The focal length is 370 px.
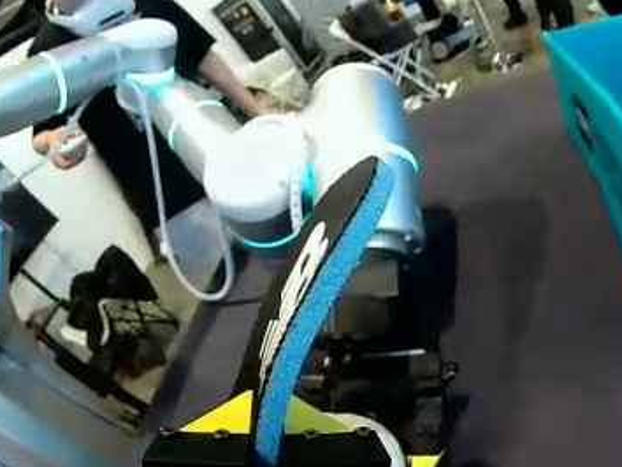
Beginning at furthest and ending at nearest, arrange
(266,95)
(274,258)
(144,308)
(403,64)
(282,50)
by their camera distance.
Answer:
1. (282,50)
2. (266,95)
3. (403,64)
4. (144,308)
5. (274,258)

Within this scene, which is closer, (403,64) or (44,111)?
(44,111)

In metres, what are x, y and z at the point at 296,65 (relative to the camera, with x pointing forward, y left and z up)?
(4.514, 0.150, 2.205)

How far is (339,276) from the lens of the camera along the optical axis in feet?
0.28

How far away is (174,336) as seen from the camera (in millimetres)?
2103

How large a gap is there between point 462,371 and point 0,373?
798mm

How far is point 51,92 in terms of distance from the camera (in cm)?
39.1

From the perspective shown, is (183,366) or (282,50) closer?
(183,366)

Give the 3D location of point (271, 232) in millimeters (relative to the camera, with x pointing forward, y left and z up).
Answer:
(381, 41, 1)

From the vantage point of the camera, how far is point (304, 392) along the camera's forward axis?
29.7cm

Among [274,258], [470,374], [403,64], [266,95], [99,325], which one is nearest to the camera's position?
[470,374]

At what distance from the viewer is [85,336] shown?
1825 mm

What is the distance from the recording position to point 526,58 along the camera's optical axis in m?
2.16

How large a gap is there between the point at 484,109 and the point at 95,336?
83.48 inches

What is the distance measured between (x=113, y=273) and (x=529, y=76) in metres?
2.00

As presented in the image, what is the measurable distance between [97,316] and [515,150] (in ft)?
6.75

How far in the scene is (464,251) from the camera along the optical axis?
0.40 metres

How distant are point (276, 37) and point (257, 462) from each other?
521.9 centimetres

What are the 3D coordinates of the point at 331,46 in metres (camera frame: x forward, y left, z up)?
(2.905, -0.208, 1.611)

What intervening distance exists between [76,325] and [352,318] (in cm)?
215.8

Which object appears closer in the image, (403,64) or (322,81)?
(322,81)

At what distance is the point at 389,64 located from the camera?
7.912 feet

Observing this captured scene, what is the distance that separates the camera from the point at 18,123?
0.37m
